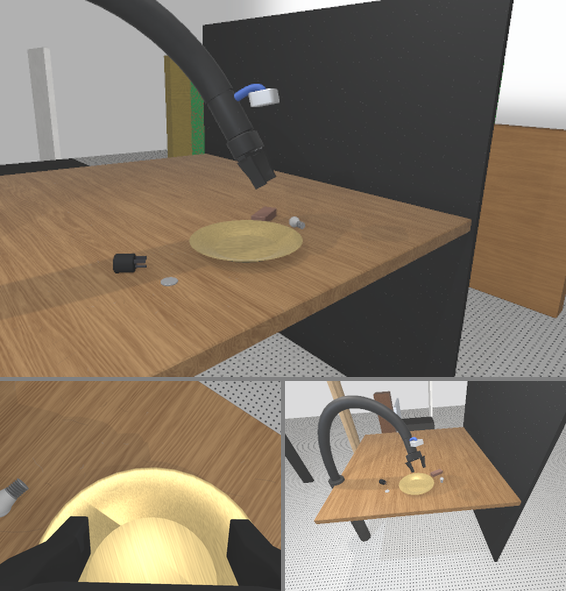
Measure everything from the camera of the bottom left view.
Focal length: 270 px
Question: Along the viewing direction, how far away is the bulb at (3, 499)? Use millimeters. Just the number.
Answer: 239

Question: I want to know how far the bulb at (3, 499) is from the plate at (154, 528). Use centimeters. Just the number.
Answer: 13

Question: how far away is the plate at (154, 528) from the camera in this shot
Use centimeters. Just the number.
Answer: 25

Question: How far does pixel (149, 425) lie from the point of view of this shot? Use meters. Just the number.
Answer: 0.27

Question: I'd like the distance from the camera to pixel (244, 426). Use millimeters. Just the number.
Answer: 274

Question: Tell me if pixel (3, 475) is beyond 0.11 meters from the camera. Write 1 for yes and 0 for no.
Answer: 1

